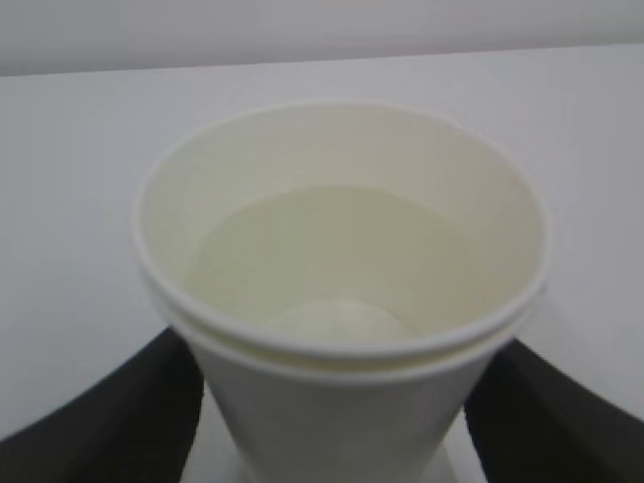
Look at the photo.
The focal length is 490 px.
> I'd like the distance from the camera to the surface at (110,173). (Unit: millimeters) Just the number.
262
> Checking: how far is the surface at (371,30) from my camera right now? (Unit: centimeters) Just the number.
37.1
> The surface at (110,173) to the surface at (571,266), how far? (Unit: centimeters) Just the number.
22.5
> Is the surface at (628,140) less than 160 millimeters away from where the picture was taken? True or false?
false
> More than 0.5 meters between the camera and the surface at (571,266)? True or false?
false
